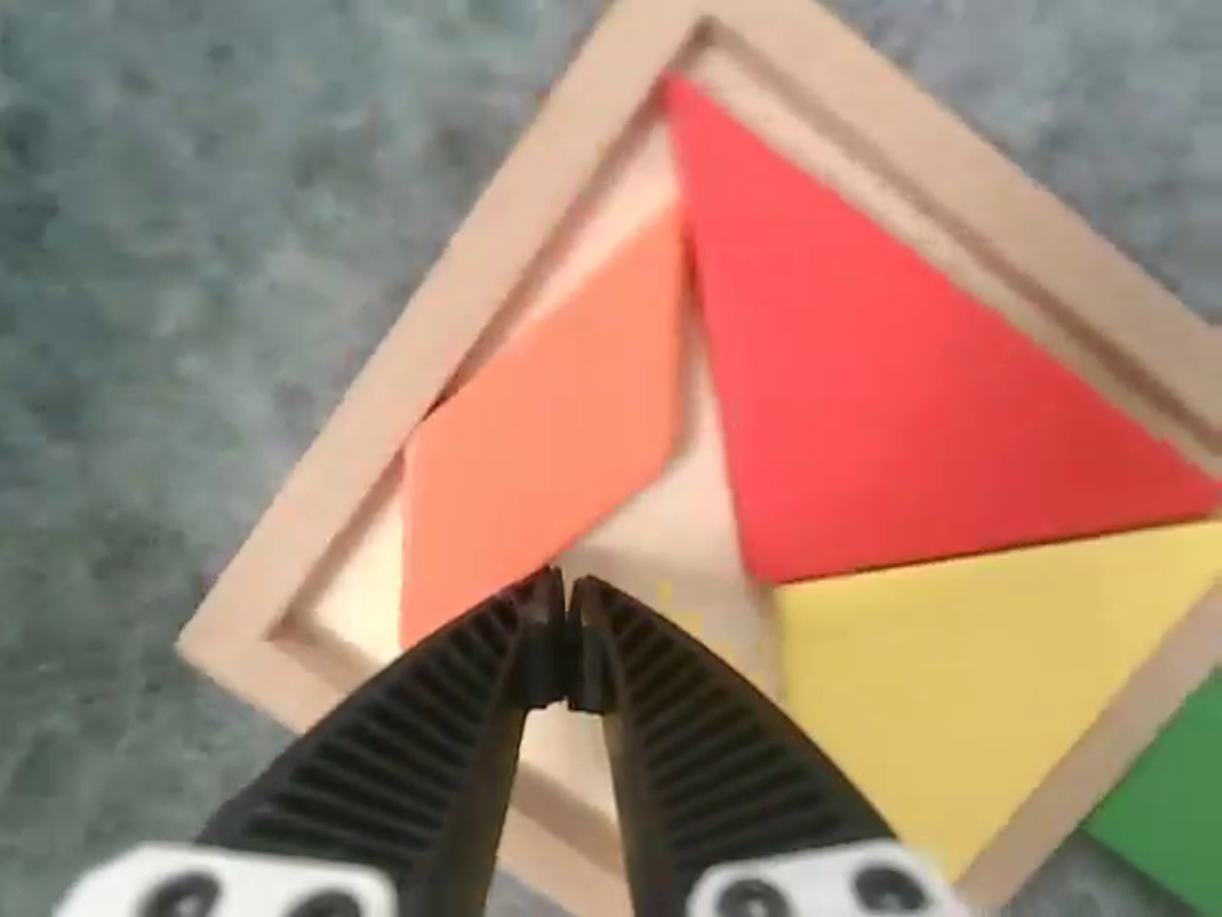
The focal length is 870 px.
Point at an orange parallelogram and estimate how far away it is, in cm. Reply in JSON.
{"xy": [545, 449], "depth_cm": 12.4}
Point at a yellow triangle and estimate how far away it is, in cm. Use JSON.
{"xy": [955, 669], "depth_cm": 12.4}
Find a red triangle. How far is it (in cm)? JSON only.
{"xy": [879, 402], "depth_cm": 11.9}
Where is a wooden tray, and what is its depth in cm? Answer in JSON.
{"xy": [443, 362], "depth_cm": 12.1}
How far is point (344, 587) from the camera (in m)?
0.13
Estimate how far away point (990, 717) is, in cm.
12.5
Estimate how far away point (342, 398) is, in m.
0.12
